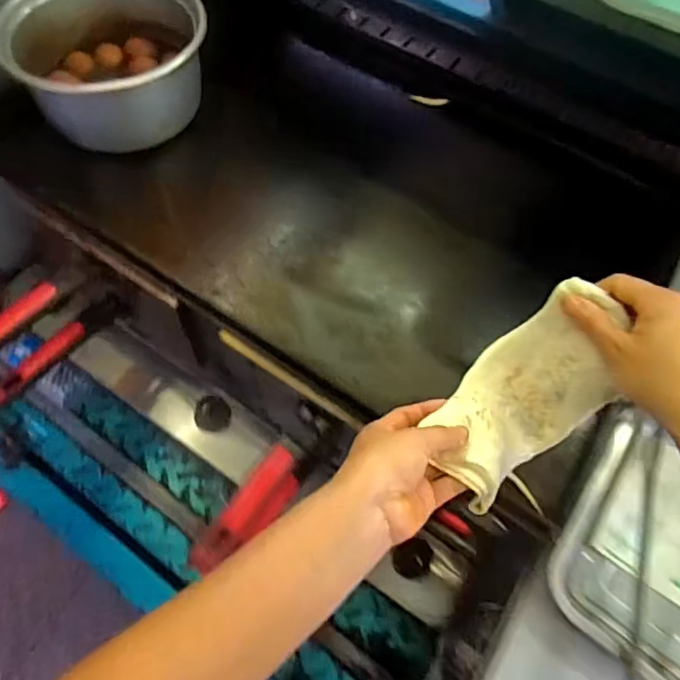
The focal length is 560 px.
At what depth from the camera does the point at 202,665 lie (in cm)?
30.8

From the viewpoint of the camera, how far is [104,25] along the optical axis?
0.72 m

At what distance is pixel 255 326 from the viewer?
622mm

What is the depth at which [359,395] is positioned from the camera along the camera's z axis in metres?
0.60

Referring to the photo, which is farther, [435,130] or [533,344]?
[435,130]

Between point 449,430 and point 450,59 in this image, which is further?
point 450,59

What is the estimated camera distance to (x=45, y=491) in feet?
2.84

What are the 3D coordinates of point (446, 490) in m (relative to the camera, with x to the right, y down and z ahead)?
(0.077, 0.108, 0.420)

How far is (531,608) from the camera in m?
0.54

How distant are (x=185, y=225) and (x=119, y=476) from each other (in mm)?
402

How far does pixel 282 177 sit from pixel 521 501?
502mm

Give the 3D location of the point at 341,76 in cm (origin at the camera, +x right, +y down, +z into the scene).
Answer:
(0.2, -39.0, 79.9)

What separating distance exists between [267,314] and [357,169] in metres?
0.27

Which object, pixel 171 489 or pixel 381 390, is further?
pixel 171 489

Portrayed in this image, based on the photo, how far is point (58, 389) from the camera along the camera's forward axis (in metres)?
0.85

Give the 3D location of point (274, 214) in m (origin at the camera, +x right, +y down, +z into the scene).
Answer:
(-0.087, -0.168, 0.731)

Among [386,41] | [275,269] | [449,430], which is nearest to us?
[449,430]

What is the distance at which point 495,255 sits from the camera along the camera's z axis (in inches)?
26.68

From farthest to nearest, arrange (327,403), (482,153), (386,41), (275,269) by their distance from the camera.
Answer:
1. (386,41)
2. (482,153)
3. (275,269)
4. (327,403)

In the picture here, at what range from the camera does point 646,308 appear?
0.39 meters

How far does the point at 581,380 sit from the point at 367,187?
417mm

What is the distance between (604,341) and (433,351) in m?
0.25

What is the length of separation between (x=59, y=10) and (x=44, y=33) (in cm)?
3.5
